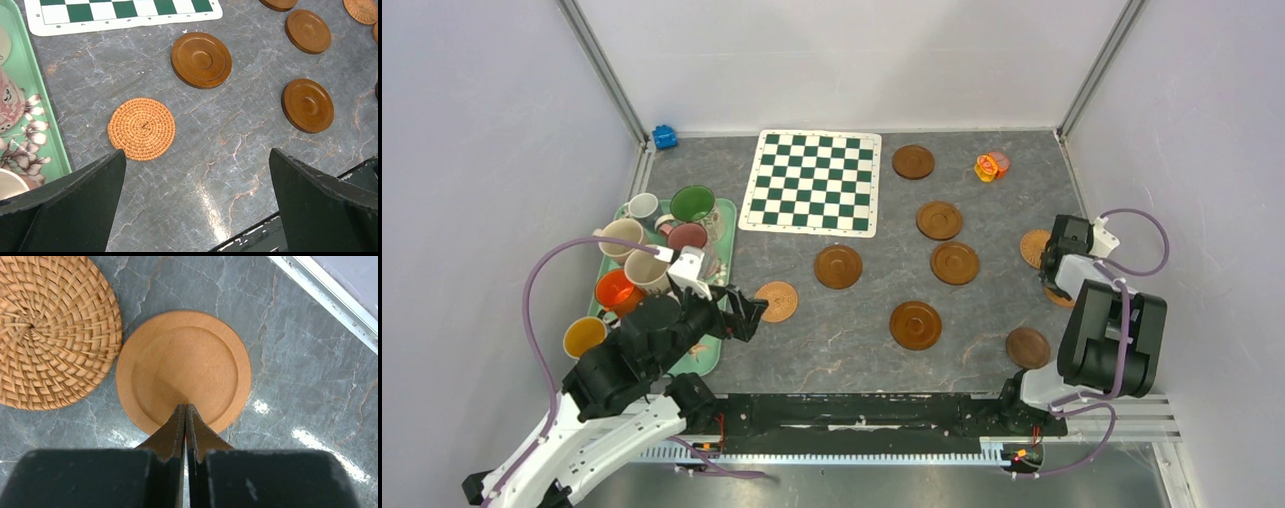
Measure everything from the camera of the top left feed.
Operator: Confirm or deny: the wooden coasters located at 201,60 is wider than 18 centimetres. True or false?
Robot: False
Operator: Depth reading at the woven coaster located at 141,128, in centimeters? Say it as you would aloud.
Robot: Thirty-eight centimetres
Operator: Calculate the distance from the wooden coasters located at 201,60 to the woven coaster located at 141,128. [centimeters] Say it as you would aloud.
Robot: Sixteen centimetres
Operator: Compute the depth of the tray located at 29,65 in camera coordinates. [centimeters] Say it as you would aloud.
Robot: Thirty-six centimetres
